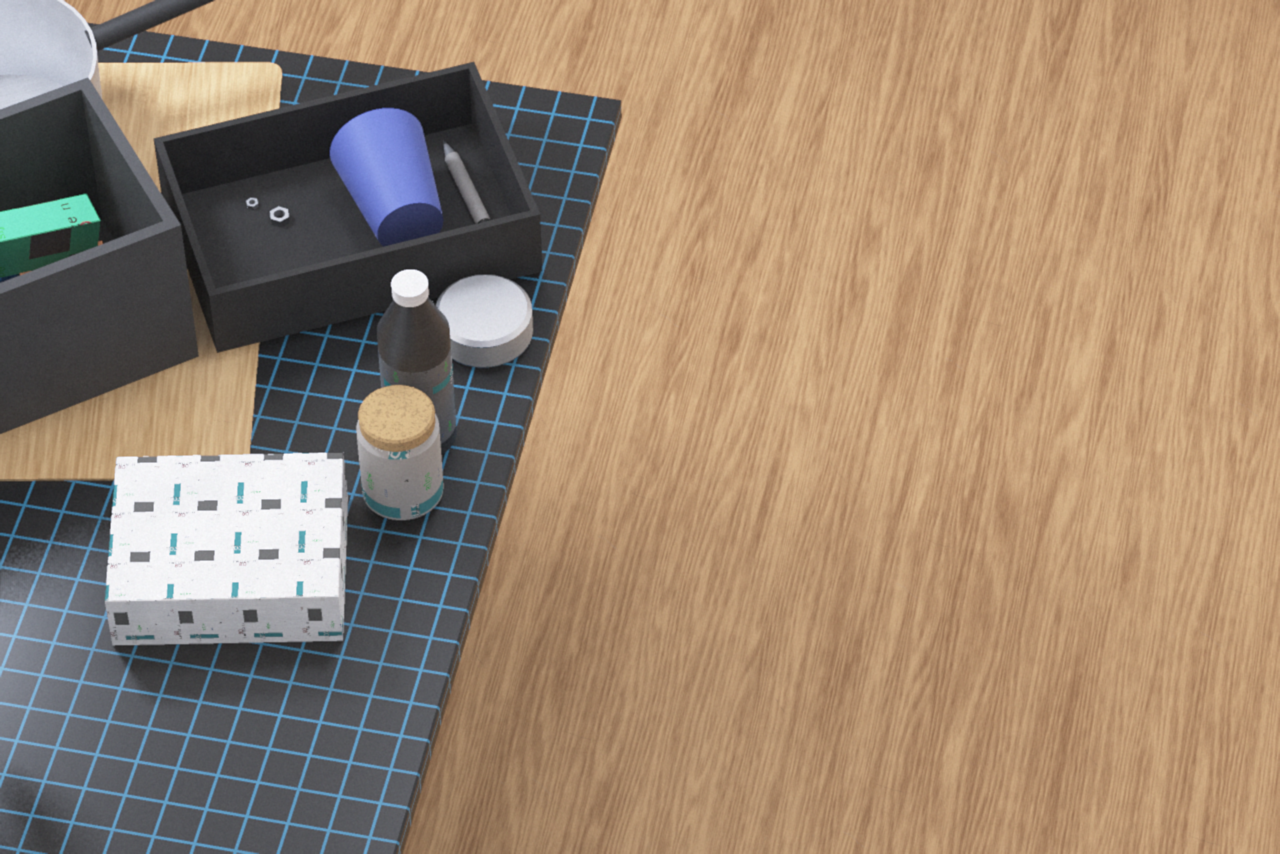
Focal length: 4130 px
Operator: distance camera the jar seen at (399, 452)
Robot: 3.44m
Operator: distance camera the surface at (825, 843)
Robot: 4.18m
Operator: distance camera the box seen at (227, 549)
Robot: 3.41m
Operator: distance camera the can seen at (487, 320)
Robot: 3.61m
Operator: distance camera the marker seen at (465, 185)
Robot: 3.73m
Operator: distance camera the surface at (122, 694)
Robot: 3.39m
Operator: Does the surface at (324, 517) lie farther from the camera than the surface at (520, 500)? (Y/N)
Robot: N
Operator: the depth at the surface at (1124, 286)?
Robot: 4.67m
